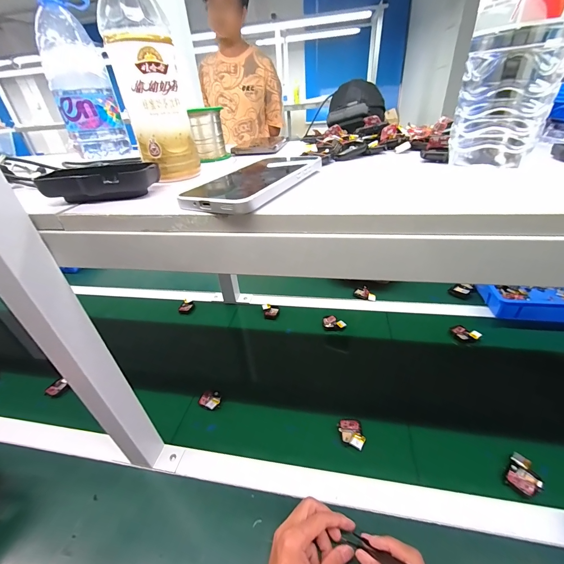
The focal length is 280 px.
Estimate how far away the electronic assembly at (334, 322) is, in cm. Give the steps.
Opposite edges: (322, 324), (346, 324)
True size parallel to the image plane ≈ 6.3 cm
Size in pixels = 346 − 322 = 24 px
Distance = focal length × true size / size in pixels = 280 × 6.3 / 24 = 73.5 cm
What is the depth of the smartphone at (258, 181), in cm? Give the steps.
Opposite edges: (192, 210), (319, 158)
True size parallel to the image plane ≈ 13.2 cm
Size in pixels = √((319 − 192)² + (210 − 158)²) = 137 px
Distance = focal length × true size / size in pixels = 280 × 13.2 / 137 = 27.0 cm
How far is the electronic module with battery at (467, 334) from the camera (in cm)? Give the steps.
Opposite edges: (449, 329), (479, 340)
True size parallel to the image plane ≈ 7.5 cm
Size in pixels = √((479 − 449)² + (340 − 329)²) = 32 px
Distance = focal length × true size / size in pixels = 280 × 7.5 / 32 = 65.6 cm
